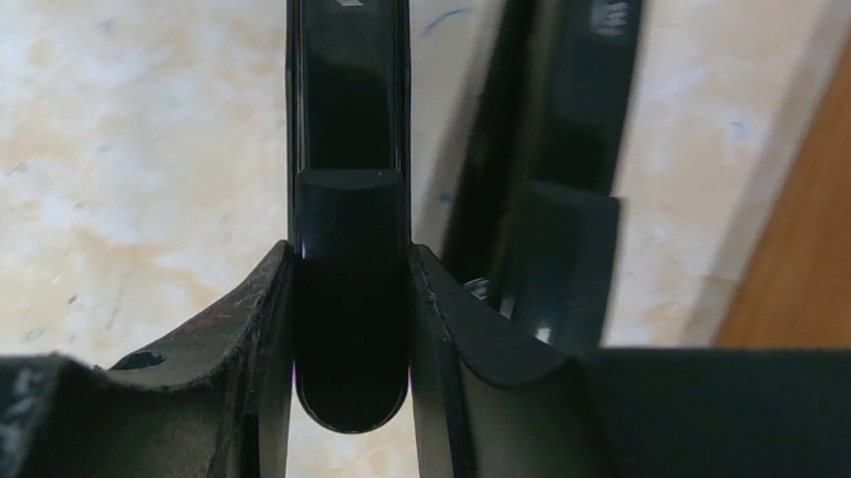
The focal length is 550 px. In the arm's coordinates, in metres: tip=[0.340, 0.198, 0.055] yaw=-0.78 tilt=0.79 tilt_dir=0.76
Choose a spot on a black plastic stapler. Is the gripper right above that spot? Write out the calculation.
Black plastic stapler: pixel (347, 59)
Going straight down, the gripper lands at: (358, 252)
Gap right in the image: about -0.003 m
Gap up in the image: about 0.050 m
Image right, in the arm's axes = (cos(yaw), sin(yaw)) = (cos(-0.78), sin(-0.78)) = (0.711, -0.703)
Image up, in the arm's axes = (-sin(yaw), cos(yaw)) = (0.703, 0.711)
Move = gap right * image right + gap up * image up = -0.003 * (0.711, -0.703) + 0.050 * (0.703, 0.711) = (0.033, 0.038) m
New position = tip + move = (0.340, 0.198) + (0.033, 0.038) = (0.373, 0.236) m
Distance to move = sqrt(0.033^2 + 0.038^2) = 0.050 m
Lined up (within 0.02 m)? 0.050 >= 0.02, so no
